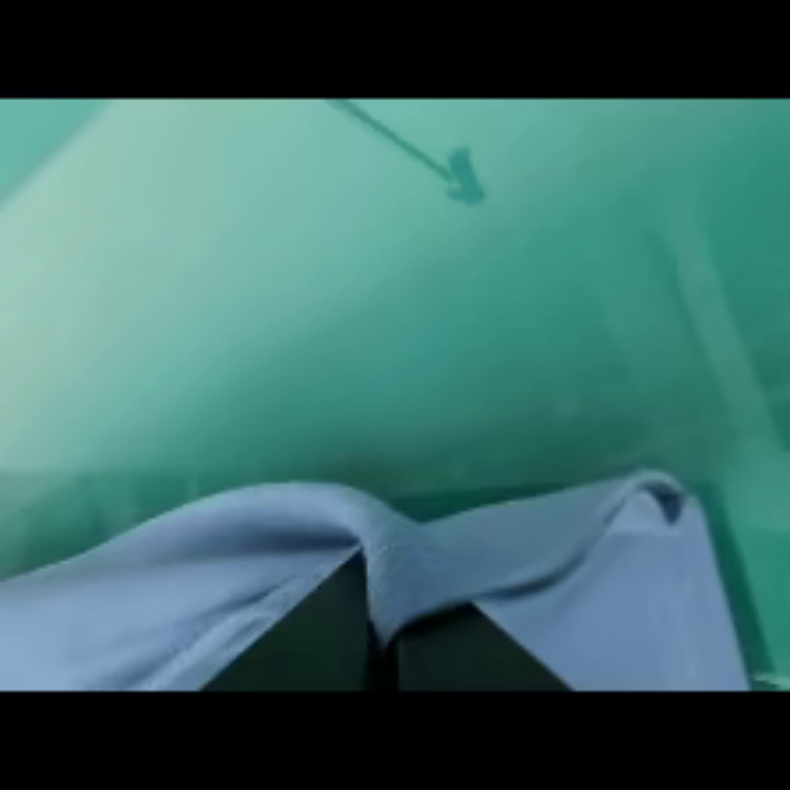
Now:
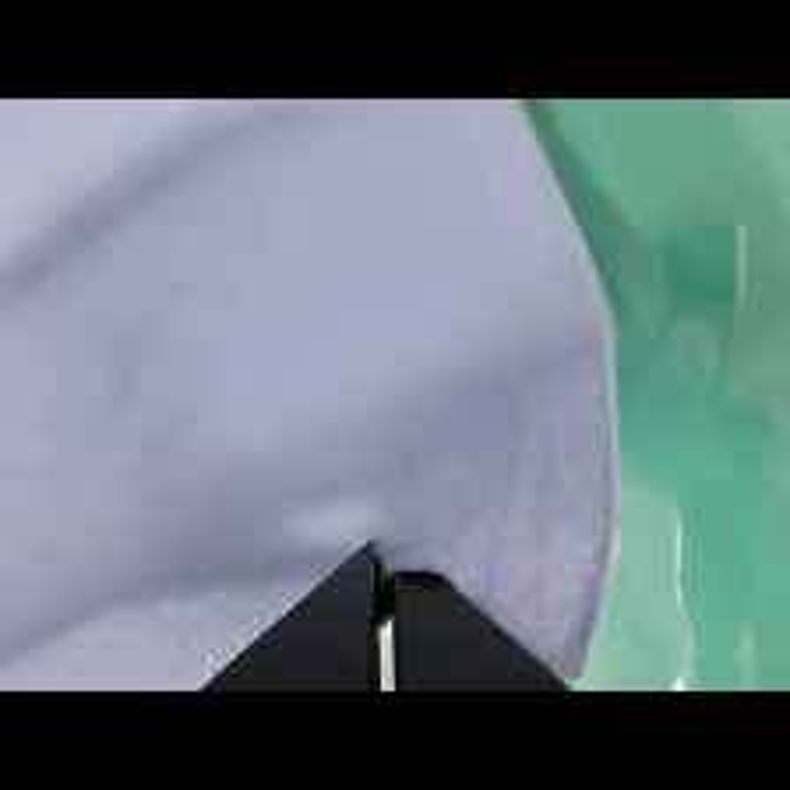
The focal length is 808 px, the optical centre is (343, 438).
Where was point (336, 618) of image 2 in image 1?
on the gripper
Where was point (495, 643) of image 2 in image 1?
on the gripper
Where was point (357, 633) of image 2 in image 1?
on the gripper
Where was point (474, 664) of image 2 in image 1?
on the gripper
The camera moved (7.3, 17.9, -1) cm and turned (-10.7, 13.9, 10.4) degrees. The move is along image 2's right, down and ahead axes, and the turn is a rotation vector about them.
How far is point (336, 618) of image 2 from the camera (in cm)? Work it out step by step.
Same point in image 1: it moves with the camera, so can't triangulate
Depth by eye ≈ 12.6 cm
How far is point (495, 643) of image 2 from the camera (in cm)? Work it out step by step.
Same point in image 1: it moves with the camera, so can't triangulate
Depth by eye ≈ 11.7 cm
